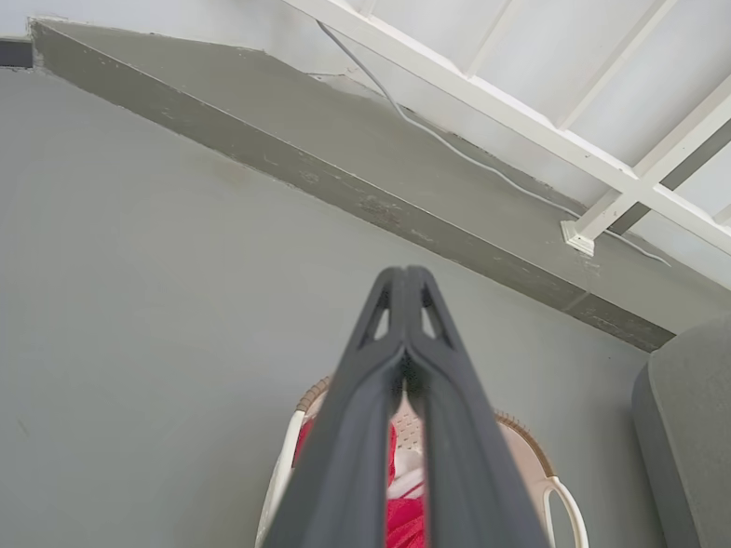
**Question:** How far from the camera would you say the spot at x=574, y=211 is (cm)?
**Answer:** Maybe 101.0 cm.

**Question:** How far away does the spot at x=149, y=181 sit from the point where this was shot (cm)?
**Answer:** It's 64.3 cm away.

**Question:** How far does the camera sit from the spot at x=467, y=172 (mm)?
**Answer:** 904 mm or so.

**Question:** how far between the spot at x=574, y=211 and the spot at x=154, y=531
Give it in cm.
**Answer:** Estimated: 96.4 cm.

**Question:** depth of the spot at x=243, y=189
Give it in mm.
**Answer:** Close to 711 mm.

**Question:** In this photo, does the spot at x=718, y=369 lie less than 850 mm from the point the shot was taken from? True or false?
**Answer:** True.

